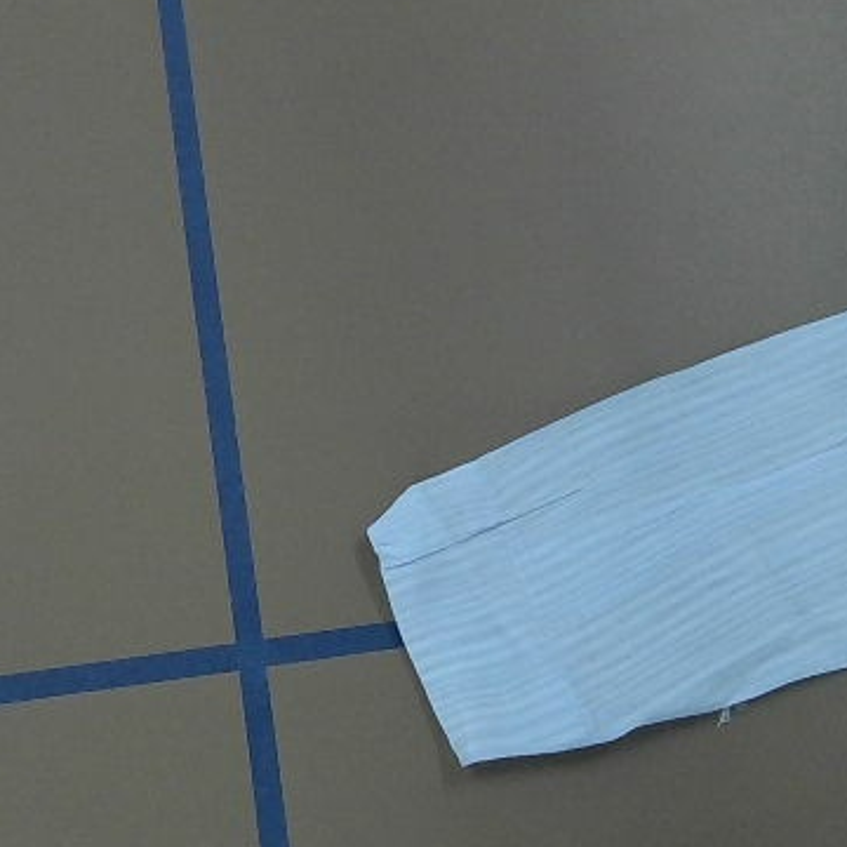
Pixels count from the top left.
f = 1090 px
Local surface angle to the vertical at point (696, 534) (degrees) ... 89
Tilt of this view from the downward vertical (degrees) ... 17
